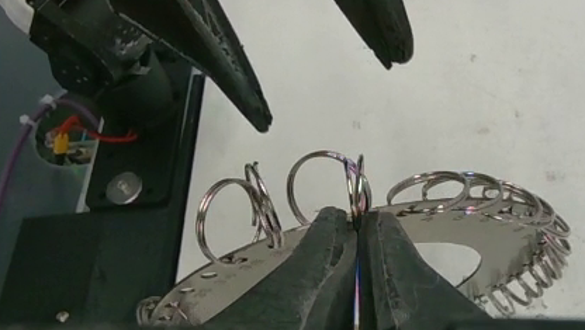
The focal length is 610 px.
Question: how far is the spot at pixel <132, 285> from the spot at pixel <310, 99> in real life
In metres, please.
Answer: About 0.208 metres apart.

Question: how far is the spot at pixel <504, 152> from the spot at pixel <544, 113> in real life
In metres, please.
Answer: About 0.051 metres apart.

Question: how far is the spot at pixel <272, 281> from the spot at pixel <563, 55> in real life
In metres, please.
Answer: About 0.479 metres apart.

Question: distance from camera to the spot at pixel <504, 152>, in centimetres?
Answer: Approximately 46.2 centimetres.

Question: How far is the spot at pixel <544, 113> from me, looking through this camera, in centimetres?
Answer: The depth is 47.3 centimetres.

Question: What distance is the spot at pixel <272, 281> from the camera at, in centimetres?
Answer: It's 9.9 centimetres away.

